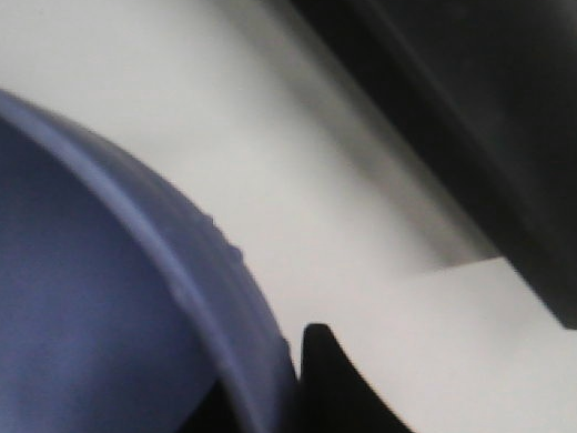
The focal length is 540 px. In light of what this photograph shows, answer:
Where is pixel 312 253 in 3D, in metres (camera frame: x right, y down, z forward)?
(0.016, 0.025, 0.363)

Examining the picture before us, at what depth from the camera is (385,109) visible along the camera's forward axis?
232 mm

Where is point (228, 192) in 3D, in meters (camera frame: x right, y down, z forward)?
(-0.038, -0.015, 0.339)

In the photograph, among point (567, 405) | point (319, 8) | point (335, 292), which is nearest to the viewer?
point (319, 8)

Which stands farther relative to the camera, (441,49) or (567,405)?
(567,405)

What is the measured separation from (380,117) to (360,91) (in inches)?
0.75

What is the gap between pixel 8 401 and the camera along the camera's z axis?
0.15 meters

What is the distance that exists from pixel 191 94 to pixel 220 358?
234 mm

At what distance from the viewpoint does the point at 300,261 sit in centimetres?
36.8

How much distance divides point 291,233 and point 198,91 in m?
0.11

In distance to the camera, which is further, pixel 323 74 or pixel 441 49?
pixel 323 74

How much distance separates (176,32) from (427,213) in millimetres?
180

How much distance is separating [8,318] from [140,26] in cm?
18.3

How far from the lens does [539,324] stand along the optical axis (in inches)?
15.20

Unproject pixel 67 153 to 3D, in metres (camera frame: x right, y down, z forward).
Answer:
(-0.038, -0.011, 0.094)

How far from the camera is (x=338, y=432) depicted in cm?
7.6

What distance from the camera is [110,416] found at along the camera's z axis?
144 millimetres

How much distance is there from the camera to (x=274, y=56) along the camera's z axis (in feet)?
0.93

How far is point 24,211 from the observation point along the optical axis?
13.4cm

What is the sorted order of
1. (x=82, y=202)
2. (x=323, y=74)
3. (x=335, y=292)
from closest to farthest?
(x=82, y=202) < (x=323, y=74) < (x=335, y=292)

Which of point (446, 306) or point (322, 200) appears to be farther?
point (446, 306)

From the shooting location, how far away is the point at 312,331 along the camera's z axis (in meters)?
0.11

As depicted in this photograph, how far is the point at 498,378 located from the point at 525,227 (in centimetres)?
21.6
